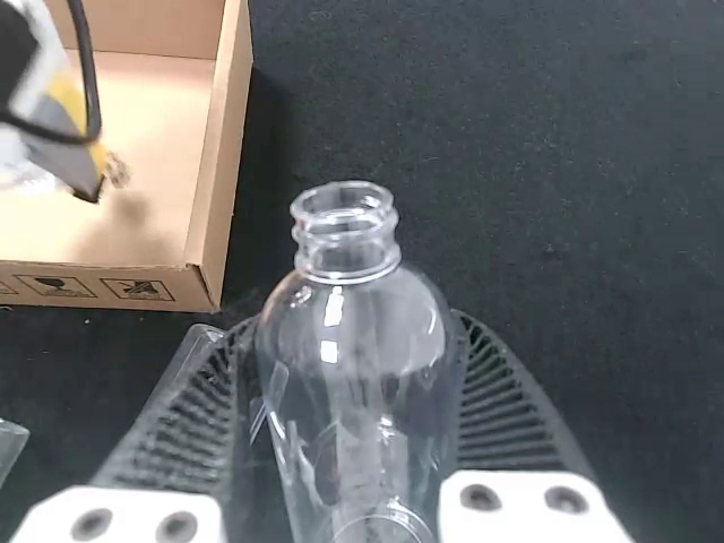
Pick the nearer of pixel column 559, row 243 and pixel column 646, row 509. Return JSON. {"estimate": "pixel column 646, row 509"}
is pixel column 574, row 164 closer than 35 centimeters to the camera
Return JSON. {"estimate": true}
depth from camera for pixel column 350, row 128
(Unit: cm) Return JSON. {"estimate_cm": 28.2}
Need to know the nearer one: pixel column 646, row 112 or pixel column 706, row 259. Return JSON. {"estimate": "pixel column 706, row 259"}
depth of pixel column 114, row 227
(Unit: cm) Return JSON. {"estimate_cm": 25.0}
How far does pixel column 559, row 243 sit from pixel column 574, row 164? (Unit: cm) Return JSON. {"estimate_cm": 5.1}
